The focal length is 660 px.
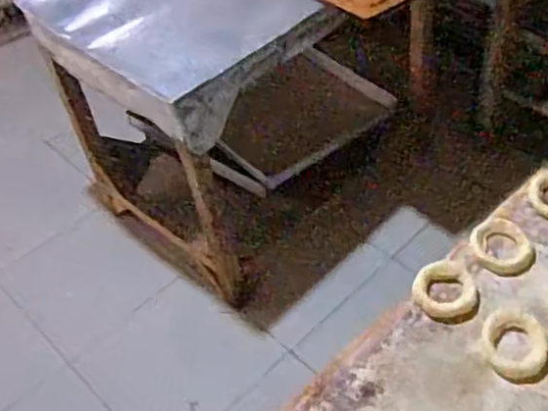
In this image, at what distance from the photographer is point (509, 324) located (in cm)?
58.6

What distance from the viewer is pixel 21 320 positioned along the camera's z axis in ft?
6.328

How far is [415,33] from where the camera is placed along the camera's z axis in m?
1.914

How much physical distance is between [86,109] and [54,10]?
414 mm

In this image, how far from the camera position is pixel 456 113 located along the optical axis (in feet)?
6.631

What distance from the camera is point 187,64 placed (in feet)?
4.785

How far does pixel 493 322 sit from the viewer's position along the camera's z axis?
0.588 m

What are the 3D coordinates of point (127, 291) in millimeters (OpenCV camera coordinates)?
(-413, 248, 1962)

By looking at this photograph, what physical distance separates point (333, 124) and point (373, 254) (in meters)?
0.403

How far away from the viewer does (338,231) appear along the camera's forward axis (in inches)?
76.74

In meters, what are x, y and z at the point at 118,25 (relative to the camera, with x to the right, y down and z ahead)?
(-0.335, -0.395, 1.489)

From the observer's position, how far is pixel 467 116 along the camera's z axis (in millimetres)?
2020

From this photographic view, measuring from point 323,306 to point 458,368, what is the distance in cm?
131.6

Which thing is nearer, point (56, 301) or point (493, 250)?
point (493, 250)

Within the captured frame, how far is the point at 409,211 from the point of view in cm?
207.8

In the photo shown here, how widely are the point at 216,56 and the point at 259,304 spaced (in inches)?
27.83

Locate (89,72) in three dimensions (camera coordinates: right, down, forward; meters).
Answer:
(-0.396, -0.291, 1.491)

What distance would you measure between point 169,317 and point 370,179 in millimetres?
714

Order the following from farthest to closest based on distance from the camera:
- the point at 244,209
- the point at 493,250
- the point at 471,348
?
1. the point at 244,209
2. the point at 493,250
3. the point at 471,348

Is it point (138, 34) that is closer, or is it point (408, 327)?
point (408, 327)

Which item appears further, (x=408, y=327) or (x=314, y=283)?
(x=314, y=283)

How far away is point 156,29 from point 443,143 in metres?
0.984

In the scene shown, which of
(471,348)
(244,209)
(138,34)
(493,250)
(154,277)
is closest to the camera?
(471,348)
